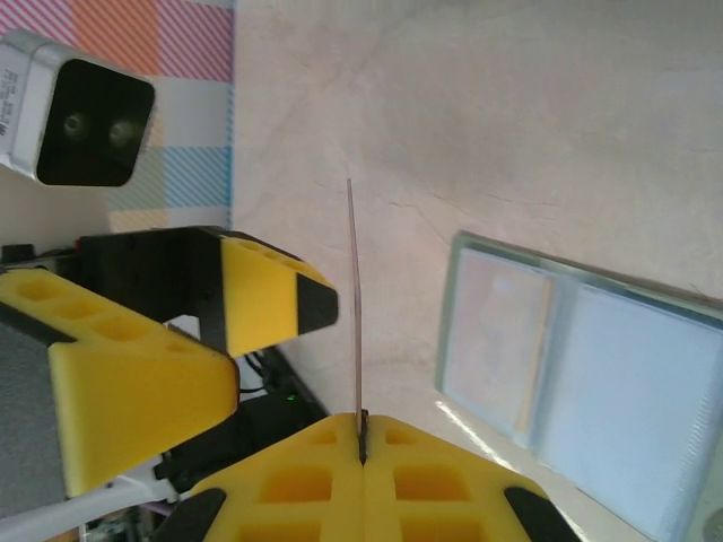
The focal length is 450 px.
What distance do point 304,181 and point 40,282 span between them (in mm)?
321

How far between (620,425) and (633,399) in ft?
0.047

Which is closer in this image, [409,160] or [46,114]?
[46,114]

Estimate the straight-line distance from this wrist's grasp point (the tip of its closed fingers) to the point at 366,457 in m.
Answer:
0.023

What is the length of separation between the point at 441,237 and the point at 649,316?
0.125 metres

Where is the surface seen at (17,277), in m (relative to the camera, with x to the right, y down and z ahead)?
(-0.086, 0.001, 0.112)

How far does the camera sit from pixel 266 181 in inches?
19.60

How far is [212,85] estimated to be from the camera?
57.8cm

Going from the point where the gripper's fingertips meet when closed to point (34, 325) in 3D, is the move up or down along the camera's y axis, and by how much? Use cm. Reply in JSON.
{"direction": "up", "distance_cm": 2.4}

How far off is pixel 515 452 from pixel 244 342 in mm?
162

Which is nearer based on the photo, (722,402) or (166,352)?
(166,352)

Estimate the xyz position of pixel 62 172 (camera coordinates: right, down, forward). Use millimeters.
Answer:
(-98, -34, 147)

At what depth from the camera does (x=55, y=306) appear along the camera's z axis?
10.6 centimetres

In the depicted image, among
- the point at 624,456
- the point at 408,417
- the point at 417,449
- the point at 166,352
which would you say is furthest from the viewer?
the point at 408,417

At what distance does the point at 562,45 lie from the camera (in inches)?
7.65

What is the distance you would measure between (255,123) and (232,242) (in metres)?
0.345

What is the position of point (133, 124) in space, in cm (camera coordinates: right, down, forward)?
(-8.3, -5.5, 16.4)

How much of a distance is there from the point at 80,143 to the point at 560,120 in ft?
0.637

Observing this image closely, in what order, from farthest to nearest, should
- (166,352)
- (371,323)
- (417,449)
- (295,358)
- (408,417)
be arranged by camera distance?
(295,358) → (371,323) → (408,417) → (166,352) → (417,449)

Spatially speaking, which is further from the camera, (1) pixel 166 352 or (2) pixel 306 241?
(2) pixel 306 241

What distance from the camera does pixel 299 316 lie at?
196 mm

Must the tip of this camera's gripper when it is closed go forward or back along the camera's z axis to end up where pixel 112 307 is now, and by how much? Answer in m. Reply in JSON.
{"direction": "forward", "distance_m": 0.021}

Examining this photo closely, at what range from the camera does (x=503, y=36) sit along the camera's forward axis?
0.717 ft

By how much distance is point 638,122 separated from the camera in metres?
0.173

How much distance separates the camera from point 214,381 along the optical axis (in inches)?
4.22

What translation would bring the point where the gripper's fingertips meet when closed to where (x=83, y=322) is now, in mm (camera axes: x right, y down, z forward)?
(-65, -23, 10)

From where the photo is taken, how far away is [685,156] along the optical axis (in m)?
0.162
